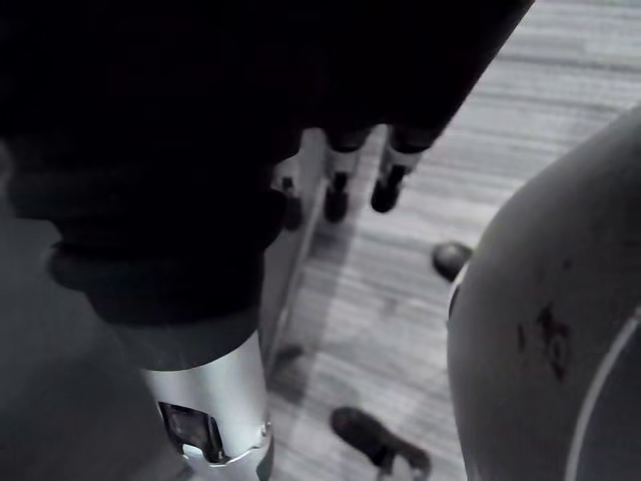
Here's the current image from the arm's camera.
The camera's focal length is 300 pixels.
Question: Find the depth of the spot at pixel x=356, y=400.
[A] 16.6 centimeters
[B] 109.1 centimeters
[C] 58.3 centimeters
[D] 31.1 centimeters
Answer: [C] 58.3 centimeters

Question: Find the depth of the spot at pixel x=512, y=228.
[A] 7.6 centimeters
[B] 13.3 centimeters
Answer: [A] 7.6 centimeters

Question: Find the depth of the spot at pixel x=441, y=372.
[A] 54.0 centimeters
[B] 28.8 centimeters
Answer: [A] 54.0 centimeters

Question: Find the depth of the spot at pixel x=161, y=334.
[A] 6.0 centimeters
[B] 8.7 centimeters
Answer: [A] 6.0 centimeters

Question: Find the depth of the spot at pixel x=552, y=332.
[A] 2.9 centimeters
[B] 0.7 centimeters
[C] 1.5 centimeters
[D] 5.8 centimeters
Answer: [D] 5.8 centimeters

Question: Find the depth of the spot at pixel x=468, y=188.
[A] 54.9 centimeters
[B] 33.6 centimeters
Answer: [A] 54.9 centimeters

